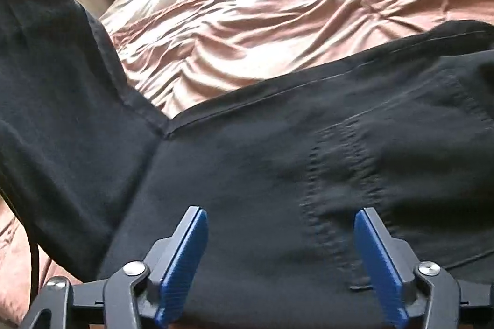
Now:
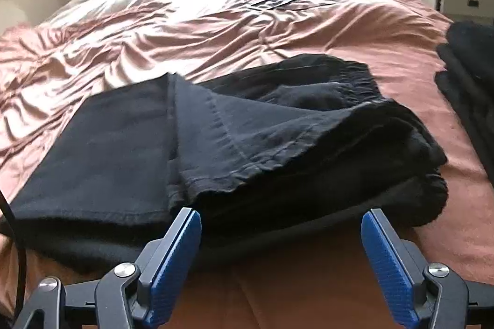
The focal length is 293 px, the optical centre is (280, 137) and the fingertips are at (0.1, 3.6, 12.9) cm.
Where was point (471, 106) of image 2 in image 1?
out of view
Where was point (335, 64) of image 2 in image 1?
[491, 29]
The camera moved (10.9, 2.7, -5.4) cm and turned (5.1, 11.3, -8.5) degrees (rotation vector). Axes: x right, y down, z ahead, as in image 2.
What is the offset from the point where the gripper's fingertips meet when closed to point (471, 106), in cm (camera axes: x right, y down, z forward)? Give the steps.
In image 1: out of view, so can't triangulate
Estimated depth ≈ 26.0 cm
Right of the camera ≈ 20.1 cm
Down from the camera ≈ -3.3 cm
From the fingertips = (right, down, depth) − fingertips = (20.1, -3.3, 26.0) − (0.1, 3.6, 12.9) = (20.0, -6.9, 13.1) cm
If I closed now, would that point be between the fingertips? no
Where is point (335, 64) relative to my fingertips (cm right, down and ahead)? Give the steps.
In image 1: (491, 29)
Lens distortion: too large to triangulate
Estimated depth ≈ 32.9 cm
Right of the camera ≈ 6.4 cm
Down from the camera ≈ -8.5 cm
From the fingertips = (right, down, depth) − fingertips = (6.4, -8.5, 32.9) − (0.1, 3.6, 12.9) = (6.3, -12.1, 20.0) cm
If I closed now, would that point be between the fingertips? no
